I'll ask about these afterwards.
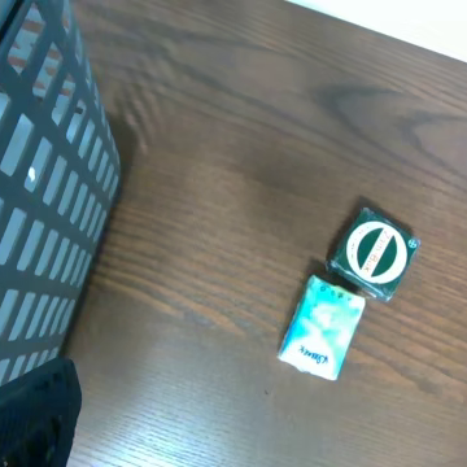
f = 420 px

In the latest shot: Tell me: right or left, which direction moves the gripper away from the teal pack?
left
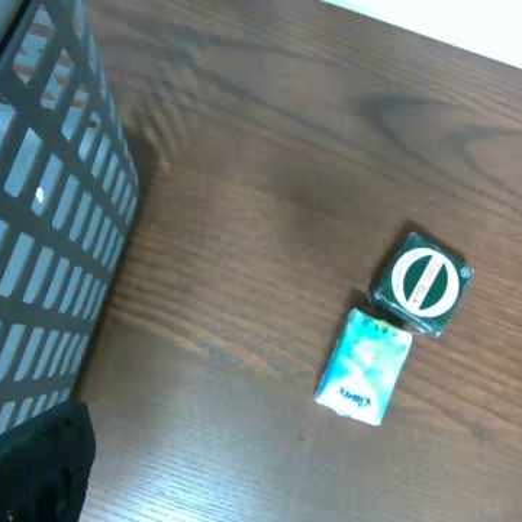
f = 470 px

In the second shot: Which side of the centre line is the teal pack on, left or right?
right
